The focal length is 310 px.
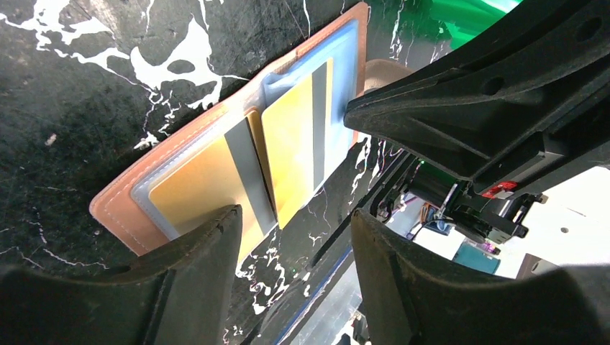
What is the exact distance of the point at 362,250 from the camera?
0.12m

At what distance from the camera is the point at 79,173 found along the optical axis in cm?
9.3

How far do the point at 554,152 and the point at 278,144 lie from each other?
120mm

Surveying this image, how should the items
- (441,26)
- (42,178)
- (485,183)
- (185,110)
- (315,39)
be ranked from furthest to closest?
(441,26) > (485,183) > (315,39) > (185,110) > (42,178)

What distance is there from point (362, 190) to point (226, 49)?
0.800 ft

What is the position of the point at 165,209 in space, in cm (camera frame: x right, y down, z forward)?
(-5.1, 1.3, 11.7)

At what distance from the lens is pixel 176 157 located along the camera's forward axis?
0.11m

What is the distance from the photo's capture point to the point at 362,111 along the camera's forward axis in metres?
0.18

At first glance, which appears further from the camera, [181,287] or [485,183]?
[485,183]

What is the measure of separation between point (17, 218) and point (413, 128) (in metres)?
0.17

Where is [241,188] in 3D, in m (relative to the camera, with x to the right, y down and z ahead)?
(-0.028, 0.006, 0.149)

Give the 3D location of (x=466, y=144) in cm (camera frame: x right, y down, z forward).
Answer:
(8.6, -1.6, 16.0)

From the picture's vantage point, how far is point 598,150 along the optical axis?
0.395 ft

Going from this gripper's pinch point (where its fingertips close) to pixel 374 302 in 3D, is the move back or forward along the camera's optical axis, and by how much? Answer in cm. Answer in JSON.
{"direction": "back", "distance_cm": 4.8}

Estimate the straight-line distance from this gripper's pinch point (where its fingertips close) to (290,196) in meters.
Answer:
0.03

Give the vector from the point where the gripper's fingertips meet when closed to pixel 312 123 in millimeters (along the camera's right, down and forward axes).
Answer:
(9, -45, 13)

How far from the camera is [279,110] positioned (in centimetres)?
13.5

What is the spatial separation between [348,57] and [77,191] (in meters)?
0.13

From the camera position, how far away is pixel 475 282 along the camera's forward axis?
0.06 metres

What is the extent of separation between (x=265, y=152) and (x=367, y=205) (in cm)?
26.1

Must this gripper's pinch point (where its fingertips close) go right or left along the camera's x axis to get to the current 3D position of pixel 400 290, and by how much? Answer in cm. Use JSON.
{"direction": "right", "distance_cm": 2.7}

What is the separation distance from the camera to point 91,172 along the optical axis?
0.316 ft

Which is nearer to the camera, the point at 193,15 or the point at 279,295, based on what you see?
the point at 193,15

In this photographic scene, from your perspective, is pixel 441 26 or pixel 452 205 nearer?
pixel 441 26

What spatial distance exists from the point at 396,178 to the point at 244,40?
33.3 centimetres

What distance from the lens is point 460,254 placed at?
7.950 ft

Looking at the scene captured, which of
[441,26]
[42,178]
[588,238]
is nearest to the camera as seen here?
[42,178]
